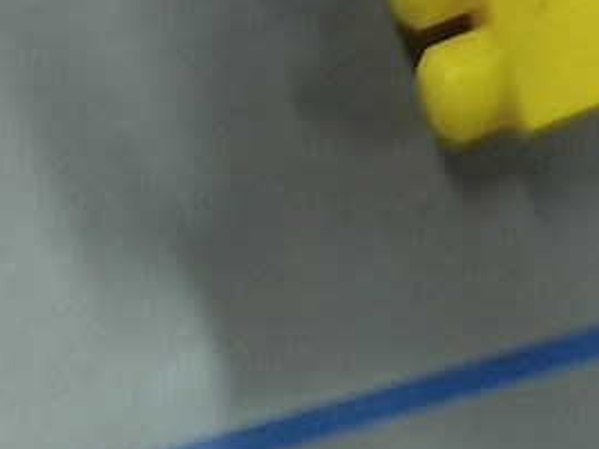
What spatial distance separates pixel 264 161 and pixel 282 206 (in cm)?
1.3

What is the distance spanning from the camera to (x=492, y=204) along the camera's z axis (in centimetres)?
29.1

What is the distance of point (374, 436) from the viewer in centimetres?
29.8

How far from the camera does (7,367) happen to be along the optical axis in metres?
0.293

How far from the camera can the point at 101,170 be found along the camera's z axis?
0.286 metres

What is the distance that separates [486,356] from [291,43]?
0.104 m

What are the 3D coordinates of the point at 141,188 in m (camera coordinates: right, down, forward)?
(-0.044, -0.010, 0.287)

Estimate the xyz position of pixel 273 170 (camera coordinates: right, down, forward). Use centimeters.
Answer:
(-0.7, -1.5, 28.8)

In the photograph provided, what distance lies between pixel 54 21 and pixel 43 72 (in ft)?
0.046

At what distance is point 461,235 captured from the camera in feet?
0.957

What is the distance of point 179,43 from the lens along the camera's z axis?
0.283 metres

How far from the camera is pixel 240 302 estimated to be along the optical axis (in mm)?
292

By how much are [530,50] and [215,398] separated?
0.130m

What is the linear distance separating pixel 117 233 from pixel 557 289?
0.411 ft

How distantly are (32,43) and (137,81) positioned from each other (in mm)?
30

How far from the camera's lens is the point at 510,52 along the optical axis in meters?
0.242

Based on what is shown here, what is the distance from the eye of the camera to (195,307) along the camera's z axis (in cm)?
29.2

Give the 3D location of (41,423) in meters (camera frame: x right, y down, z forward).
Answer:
(-0.075, 0.057, 0.296)
